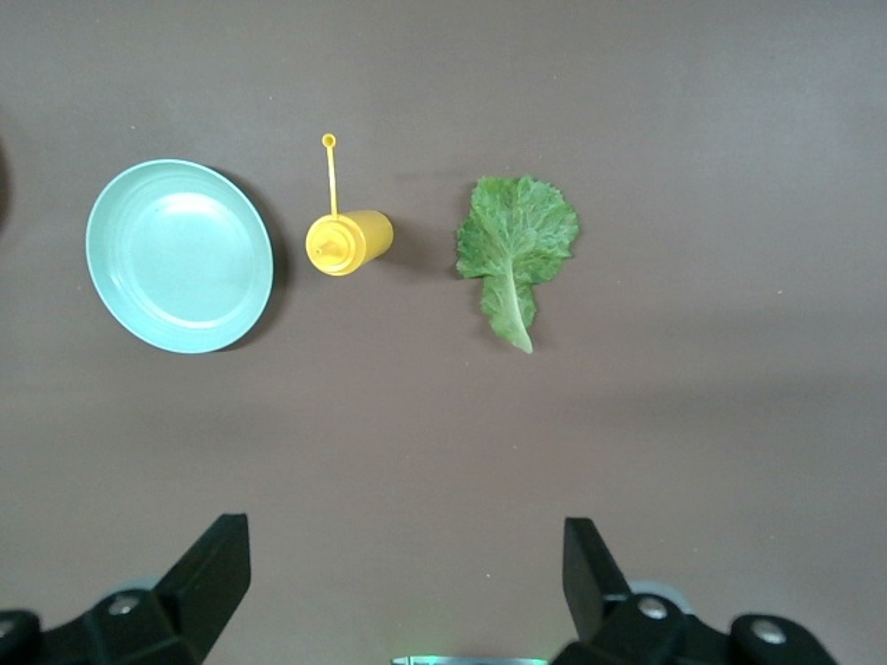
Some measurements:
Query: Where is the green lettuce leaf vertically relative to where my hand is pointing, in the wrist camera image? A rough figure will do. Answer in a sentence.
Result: Aligning the fingers with the green lettuce leaf, as seen in the wrist camera, takes a vertical move of 11 centimeters up.
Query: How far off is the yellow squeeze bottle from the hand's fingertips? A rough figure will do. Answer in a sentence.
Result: The Euclidean distance from the gripper fingertips to the yellow squeeze bottle is 28 centimeters.
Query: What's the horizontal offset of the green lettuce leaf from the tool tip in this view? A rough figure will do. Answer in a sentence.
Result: In the left-right direction, the green lettuce leaf is displaced from the claw by 8 centimeters right.
